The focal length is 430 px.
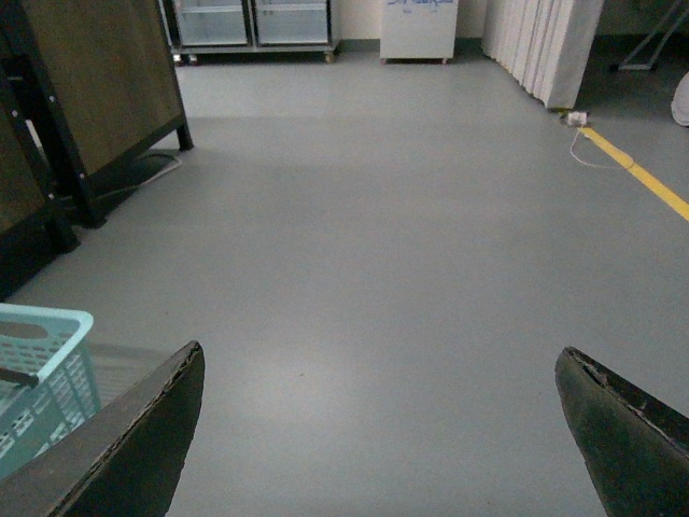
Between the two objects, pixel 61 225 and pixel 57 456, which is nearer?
pixel 57 456

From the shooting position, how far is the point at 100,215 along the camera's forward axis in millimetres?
1276

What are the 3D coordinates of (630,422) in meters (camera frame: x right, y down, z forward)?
(0.052, 0.029, 0.077)

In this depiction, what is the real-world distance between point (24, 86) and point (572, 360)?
1340 mm

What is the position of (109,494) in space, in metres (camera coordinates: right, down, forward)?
(-0.037, 0.036, 0.066)

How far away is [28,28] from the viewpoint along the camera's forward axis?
3.283 feet

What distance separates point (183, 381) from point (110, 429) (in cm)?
1.8

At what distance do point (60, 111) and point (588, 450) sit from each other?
1.345 metres

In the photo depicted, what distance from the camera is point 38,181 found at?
105.7 centimetres

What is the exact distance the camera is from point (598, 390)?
0.277 feet

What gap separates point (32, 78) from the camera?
3.371 feet

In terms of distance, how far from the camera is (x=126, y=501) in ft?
0.232

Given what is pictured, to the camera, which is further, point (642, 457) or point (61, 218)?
point (61, 218)

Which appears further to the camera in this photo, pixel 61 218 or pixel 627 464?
pixel 61 218

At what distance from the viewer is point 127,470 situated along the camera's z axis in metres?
0.070

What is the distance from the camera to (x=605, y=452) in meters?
0.084

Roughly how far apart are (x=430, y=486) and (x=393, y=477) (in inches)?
2.07

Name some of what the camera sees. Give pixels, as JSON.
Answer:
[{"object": "white curtain", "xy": [549, 43]}, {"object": "basket", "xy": [47, 323]}]
